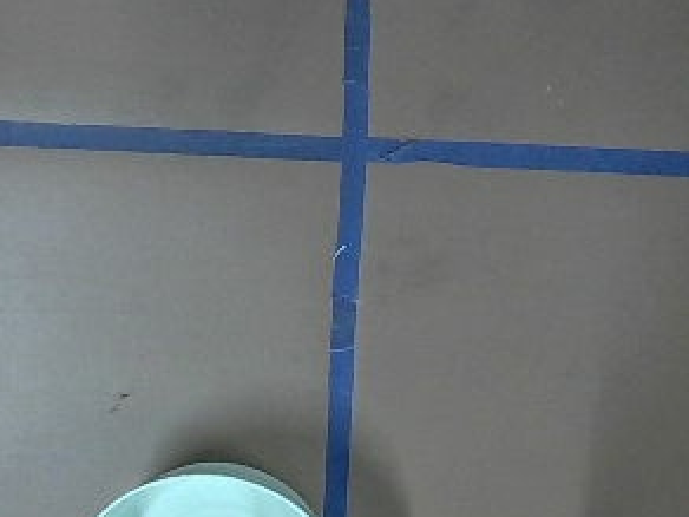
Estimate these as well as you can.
Input: what is distance of the point at (135, 350) to the camera
Output: It's 46.5 centimeters away.
Input: what is distance of the point at (5, 494) to the camera
Output: Around 47.8 centimeters.
Input: What's the depth to the point at (298, 459)?
Output: I'd say 47.3 centimeters.
